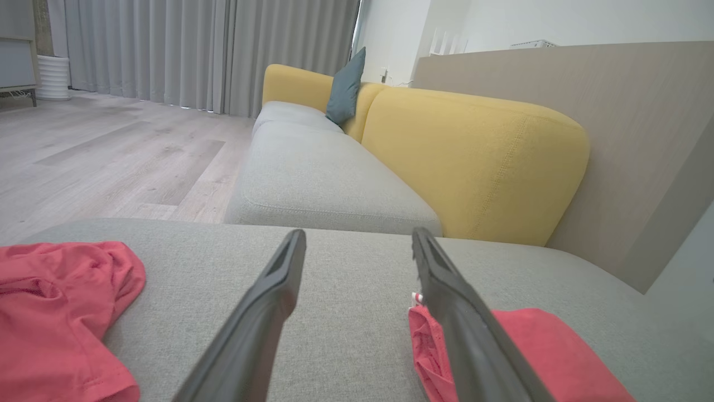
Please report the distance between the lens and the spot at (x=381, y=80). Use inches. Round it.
Its depth is about 92 inches.

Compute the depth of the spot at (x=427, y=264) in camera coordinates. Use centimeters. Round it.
The depth is 9 centimeters.

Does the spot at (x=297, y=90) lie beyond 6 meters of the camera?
Nope

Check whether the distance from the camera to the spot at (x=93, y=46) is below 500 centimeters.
Yep

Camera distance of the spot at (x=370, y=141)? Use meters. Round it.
The camera is 1.52 meters from the spot at (x=370, y=141).

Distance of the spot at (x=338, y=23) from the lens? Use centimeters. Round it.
325 centimeters, roughly.

